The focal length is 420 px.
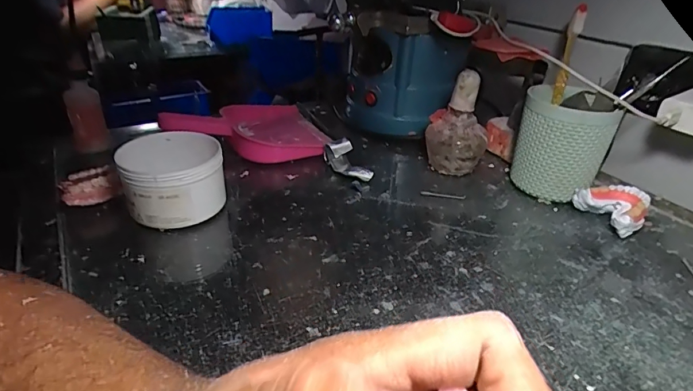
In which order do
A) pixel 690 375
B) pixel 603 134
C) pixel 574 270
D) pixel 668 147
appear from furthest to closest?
pixel 668 147
pixel 603 134
pixel 574 270
pixel 690 375

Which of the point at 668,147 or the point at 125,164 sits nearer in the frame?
the point at 125,164

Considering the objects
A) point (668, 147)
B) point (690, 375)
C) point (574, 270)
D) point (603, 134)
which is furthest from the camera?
point (668, 147)

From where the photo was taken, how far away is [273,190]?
18.62 inches

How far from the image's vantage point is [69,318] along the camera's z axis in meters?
0.216

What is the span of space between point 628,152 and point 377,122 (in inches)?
12.94

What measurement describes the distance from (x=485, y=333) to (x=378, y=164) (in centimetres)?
42.3

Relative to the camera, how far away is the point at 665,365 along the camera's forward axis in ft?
0.946

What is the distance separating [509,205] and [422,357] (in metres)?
0.382

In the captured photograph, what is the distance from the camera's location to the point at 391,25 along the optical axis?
20.35 inches

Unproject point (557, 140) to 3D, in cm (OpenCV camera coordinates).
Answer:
(21.7, -5.7, 43.0)

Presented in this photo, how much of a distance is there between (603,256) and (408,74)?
0.315 metres

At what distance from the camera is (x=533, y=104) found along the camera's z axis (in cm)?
44.1

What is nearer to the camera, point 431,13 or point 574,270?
point 574,270

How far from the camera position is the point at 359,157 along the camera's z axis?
54.8cm

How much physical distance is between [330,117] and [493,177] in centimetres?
29.6

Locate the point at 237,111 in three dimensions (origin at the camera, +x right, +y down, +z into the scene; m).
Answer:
(-0.156, -0.120, 0.611)

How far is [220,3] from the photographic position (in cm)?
130.9

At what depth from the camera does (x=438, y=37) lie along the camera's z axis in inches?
20.89

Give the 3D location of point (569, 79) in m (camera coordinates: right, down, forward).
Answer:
(0.252, -0.131, 0.472)

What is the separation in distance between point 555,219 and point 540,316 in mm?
158

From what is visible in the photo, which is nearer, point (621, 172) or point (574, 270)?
point (574, 270)

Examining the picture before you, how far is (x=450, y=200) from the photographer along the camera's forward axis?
1.523 feet
